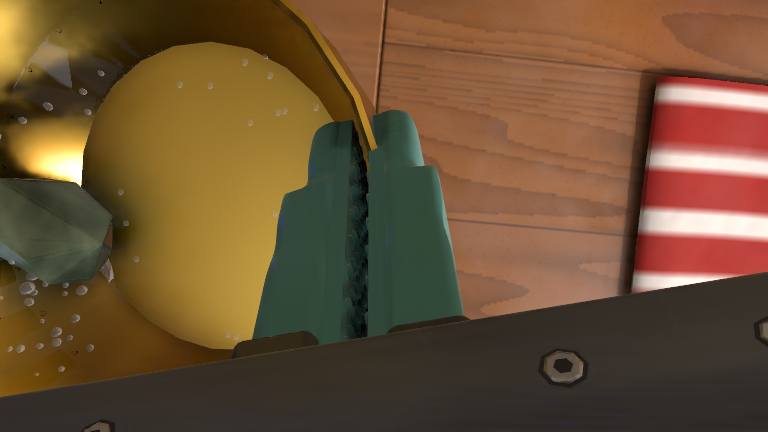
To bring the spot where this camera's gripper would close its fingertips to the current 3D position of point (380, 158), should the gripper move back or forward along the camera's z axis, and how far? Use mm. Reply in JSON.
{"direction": "back", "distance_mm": 25}

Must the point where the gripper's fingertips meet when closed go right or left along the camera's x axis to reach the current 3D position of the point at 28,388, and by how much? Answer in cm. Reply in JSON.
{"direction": "left", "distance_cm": 10.7}

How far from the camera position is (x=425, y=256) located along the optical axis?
97 millimetres

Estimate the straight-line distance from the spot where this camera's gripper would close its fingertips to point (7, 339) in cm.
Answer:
13.4

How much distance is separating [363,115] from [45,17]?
0.110 meters

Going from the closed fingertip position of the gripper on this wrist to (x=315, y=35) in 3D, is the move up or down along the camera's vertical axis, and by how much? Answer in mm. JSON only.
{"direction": "up", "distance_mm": 23}

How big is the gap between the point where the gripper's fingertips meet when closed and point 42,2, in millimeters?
104

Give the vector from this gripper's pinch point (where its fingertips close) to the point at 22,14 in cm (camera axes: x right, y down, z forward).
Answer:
(-9.9, -4.0, 1.7)

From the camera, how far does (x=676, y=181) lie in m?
0.316

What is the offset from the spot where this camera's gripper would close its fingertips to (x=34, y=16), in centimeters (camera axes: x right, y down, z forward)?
(-9.7, -4.1, 1.9)

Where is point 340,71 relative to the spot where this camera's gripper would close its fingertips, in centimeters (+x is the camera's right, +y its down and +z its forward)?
(-0.6, -1.5, -2.2)

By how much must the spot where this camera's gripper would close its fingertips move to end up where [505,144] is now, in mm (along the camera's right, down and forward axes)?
(69, -22, 169)

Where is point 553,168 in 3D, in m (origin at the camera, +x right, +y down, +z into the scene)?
(0.092, -0.026, 0.323)

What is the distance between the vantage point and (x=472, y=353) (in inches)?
2.47

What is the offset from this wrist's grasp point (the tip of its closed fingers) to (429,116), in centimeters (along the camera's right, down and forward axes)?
(2.8, -3.7, 16.6)

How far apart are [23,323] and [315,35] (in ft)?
0.470

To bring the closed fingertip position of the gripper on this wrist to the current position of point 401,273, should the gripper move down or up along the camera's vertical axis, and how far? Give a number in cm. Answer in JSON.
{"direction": "down", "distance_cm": 2.6}

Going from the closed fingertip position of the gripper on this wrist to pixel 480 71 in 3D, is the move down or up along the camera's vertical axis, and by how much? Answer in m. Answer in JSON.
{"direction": "up", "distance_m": 0.061}

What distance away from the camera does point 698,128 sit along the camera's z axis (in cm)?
31.4
